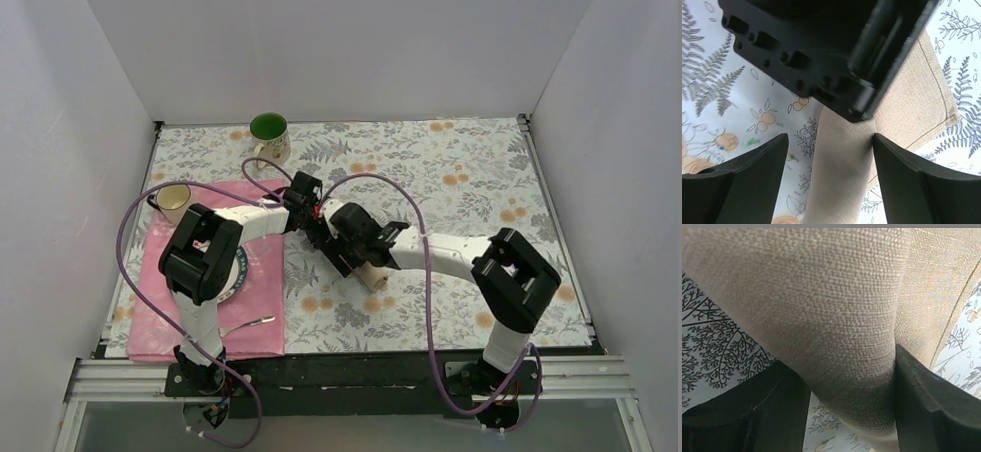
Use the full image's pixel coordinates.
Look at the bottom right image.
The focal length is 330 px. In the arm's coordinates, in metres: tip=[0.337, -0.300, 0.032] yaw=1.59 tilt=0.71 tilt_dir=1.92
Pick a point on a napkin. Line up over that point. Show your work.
Napkin: pixel (944, 246)
Where the gripper would land: (832, 333)
Error right in the image ~ 0.070 m
Error up in the image ~ 0.025 m
Image right, in the arm's axes = (cos(yaw), sin(yaw)) = (cos(1.59), sin(1.59)) = (-0.019, 1.000)
Image up, in the arm's axes = (-sin(yaw), cos(yaw)) = (-1.000, -0.019)
Move = error right * image right + error up * image up = 0.070 * (-0.019, 1.000) + 0.025 * (-1.000, -0.019) = (-0.026, 0.070) m
Goal = tip + move = (0.337, -0.300) + (-0.026, 0.070) = (0.311, -0.230) m
Length of the move = sqrt((-0.026)**2 + 0.070**2) = 0.075 m
Lined up to begin with (within 0.02 m)? 0.075 >= 0.02, so no
